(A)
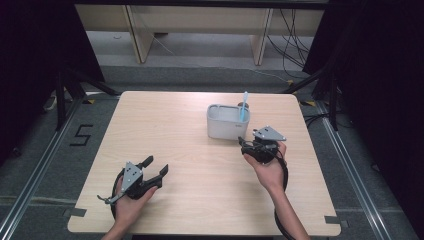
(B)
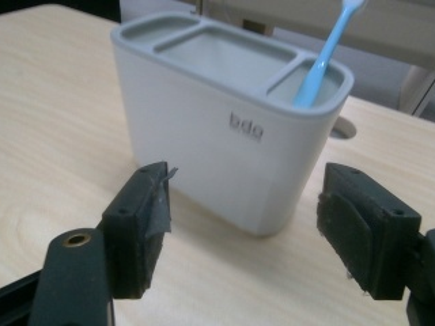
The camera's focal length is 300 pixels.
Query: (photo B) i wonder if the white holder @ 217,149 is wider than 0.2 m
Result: Nope.
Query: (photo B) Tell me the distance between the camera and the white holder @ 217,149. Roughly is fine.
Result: 0.19 m.
